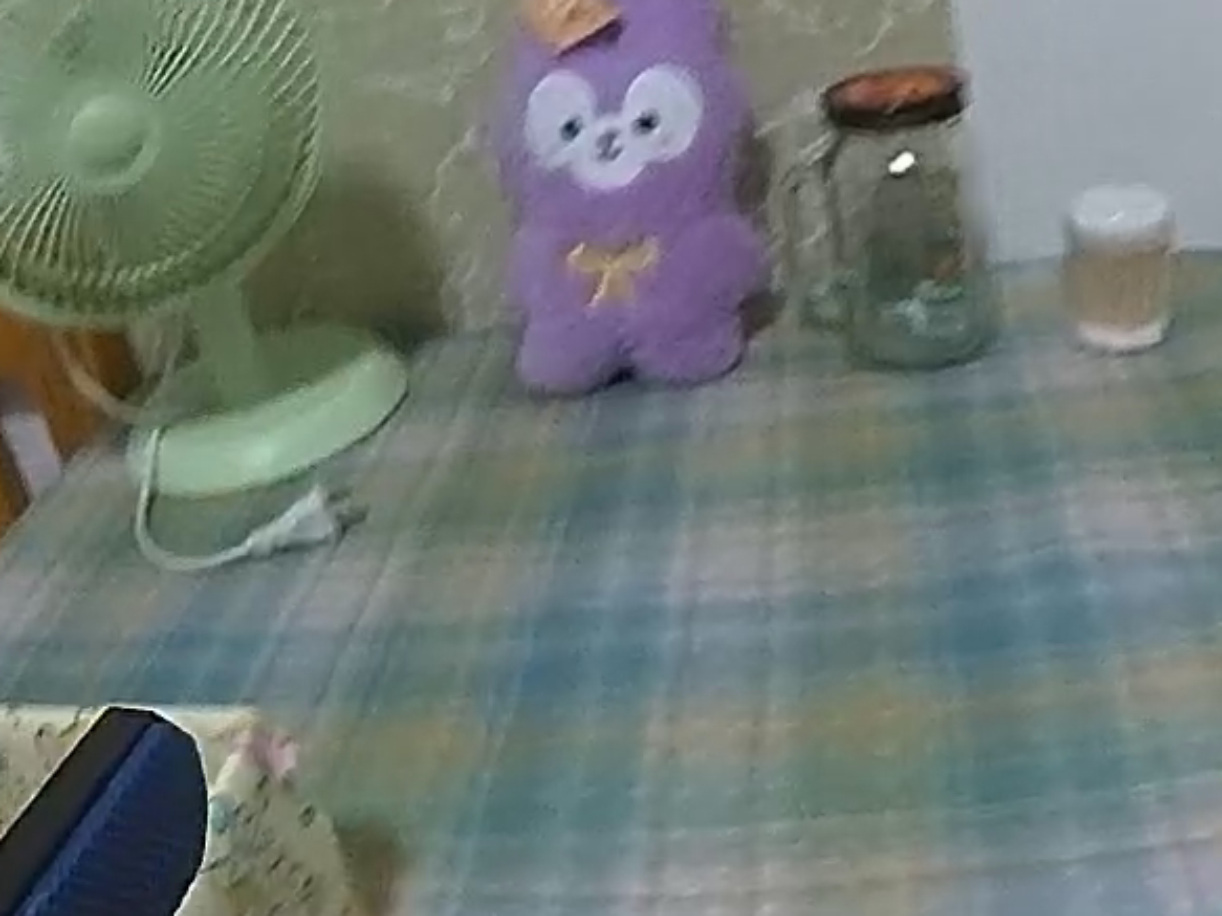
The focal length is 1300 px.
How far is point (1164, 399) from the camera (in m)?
0.586
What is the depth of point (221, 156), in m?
0.558
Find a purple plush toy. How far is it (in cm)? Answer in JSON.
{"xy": [621, 137], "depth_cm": 65.0}
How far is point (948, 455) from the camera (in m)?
0.574
